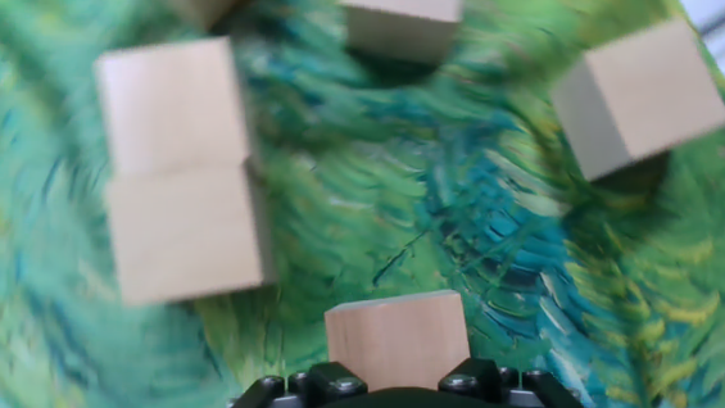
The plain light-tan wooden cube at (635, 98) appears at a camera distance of 298 millimeters.
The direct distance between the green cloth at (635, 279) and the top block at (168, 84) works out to 274 millimeters.
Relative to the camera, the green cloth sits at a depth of 344 millimeters.
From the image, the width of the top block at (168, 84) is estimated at 60 millimeters.
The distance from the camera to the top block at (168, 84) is 268 millimeters.
